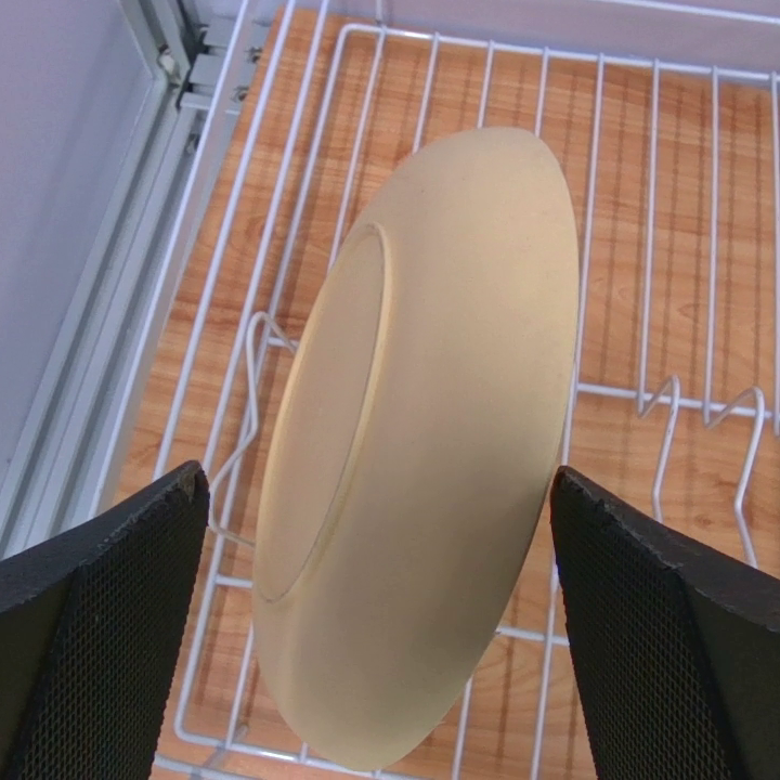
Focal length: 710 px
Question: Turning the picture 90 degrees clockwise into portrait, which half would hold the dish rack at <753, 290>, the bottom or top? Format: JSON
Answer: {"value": "bottom"}

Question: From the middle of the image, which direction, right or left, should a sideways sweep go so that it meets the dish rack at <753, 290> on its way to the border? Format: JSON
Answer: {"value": "right"}

